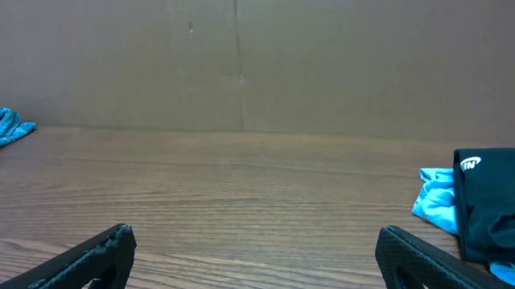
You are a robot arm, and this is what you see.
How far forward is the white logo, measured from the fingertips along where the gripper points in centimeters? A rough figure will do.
About 24 cm.

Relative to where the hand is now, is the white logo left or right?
Right.

